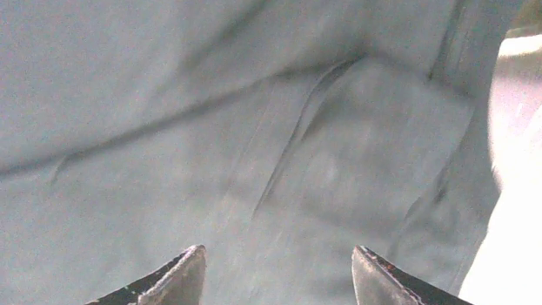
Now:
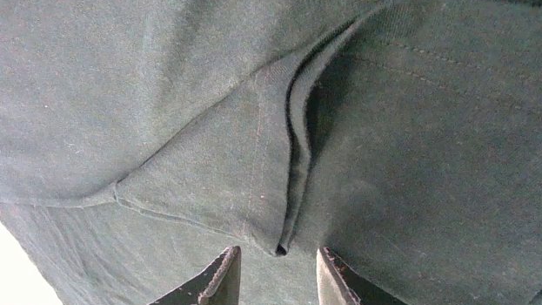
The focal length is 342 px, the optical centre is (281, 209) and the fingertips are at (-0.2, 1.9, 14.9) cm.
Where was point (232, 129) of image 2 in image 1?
[235, 117]
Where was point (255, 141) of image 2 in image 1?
[256, 127]
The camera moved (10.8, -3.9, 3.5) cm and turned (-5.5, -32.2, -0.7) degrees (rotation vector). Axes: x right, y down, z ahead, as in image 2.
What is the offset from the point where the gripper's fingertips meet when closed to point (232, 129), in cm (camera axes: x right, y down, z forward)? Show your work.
In image 1: (235, 117)
Lens distortion: small
Without the rotation = (235, 117) rotated by (5.5, 32.2, 0.7) degrees = (441, 70)
Shift in x = 441 - 232 = 209 px
Pixels from centre = 441 - 281 = 160 px
Depth = (focal length × move right - pixels from centre × move ahead) / shift = (342 × 10.8 - 160 × 3.5) / 209 = (3693.6 - 560) / 209 = 3133.6 / 209 = 15.0 cm
Right of the camera = (x - centre x) × depth / focal length = (232 - 281) × 15.0 / 342 = -2.1 cm
Down from the camera = (y - centre y) × depth / focal length = (129 - 209) × 15.0 / 342 = -3.5 cm
Offset = (right, down, depth) - fingertips = (-2.1, -3.5, 15.0) - (-0.2, 1.9, 14.9) = (-1.9, -5.4, 0.1) cm
Between the fingers? no
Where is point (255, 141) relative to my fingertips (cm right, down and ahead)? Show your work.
In image 1: (256, 127)
Lens distortion: small
Without the rotation = (256, 127) rotated by (5.5, 32.2, 0.7) degrees = (467, 78)
Shift in x = 467 - 255 = 212 px
Pixels from centre = 467 - 281 = 186 px
Depth = (focal length × move right - pixels from centre × move ahead) / shift = (342 × 10.8 - 186 × 3.5) / 212 = (3693.6 - 651) / 212 = 3042.6 / 212 = 14.4 cm
Right of the camera = (x - centre x) × depth / focal length = (255 - 281) × 14.4 / 342 = -1.1 cm
Down from the camera = (y - centre y) × depth / focal length = (141 - 209) × 14.4 / 342 = -2.9 cm
Offset = (right, down, depth) - fingertips = (-1.1, -2.9, 14.4) - (-0.2, 1.9, 14.9) = (-0.9, -4.8, -0.5) cm
Between the fingers? no
